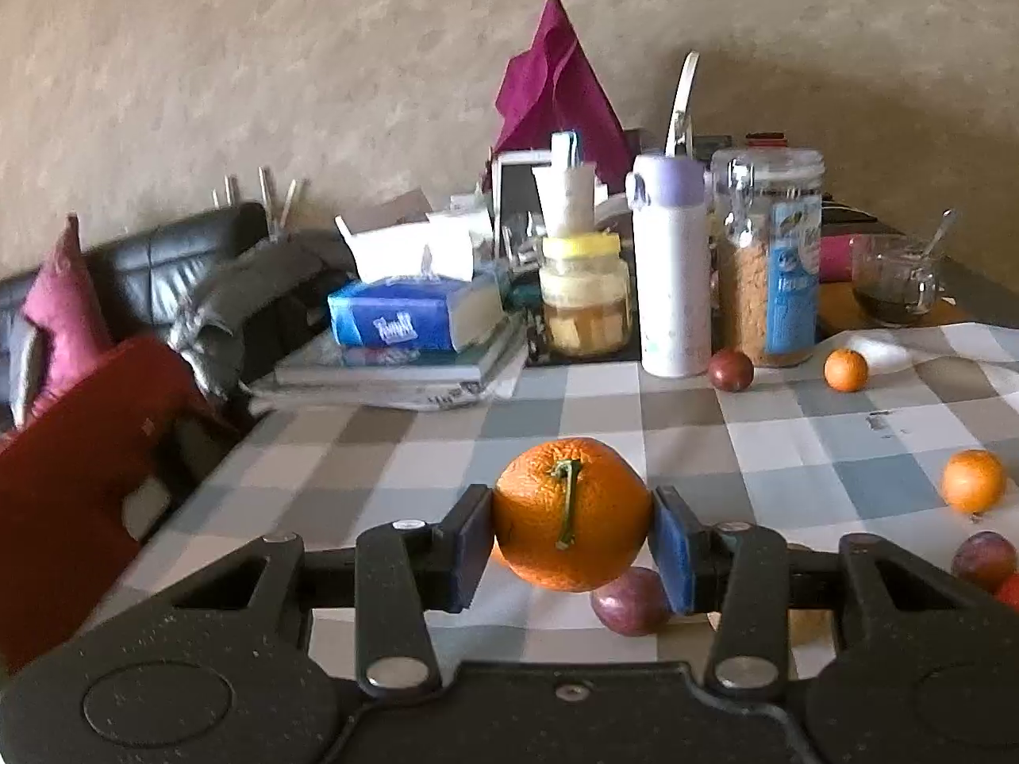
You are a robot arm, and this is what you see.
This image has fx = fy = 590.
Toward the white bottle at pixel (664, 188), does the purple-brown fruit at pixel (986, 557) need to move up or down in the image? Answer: up
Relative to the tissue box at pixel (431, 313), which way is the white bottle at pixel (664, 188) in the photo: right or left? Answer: right
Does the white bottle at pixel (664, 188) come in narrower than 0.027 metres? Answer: no
